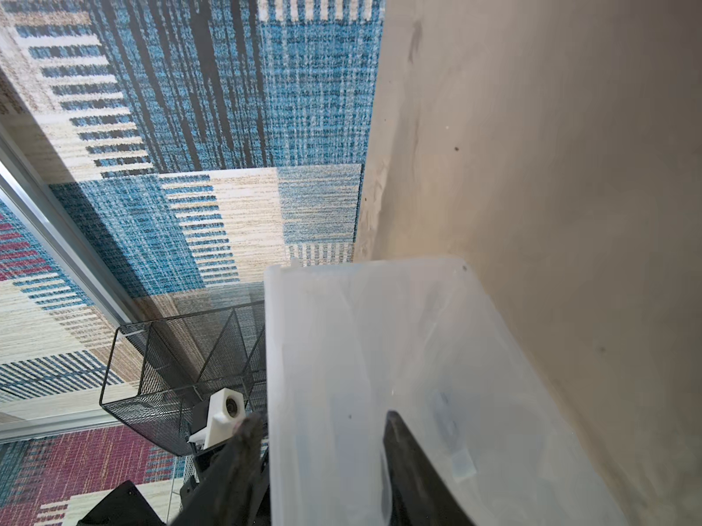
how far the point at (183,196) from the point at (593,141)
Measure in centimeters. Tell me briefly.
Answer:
The distance from the point at (183,196) to the point at (593,141) is 42.3 cm.
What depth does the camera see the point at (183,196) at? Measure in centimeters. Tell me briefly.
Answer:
The z-distance from the camera to the point at (183,196) is 38.8 cm.
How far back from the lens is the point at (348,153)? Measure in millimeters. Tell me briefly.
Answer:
The camera is separated from the point at (348,153) by 395 mm.
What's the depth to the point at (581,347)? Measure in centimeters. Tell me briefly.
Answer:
Measured from the camera, the point at (581,347) is 11.9 cm away.
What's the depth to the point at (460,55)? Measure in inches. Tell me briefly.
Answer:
Relative to the camera, the point at (460,55) sits at a depth of 6.6 in.
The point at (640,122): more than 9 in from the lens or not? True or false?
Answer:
False.
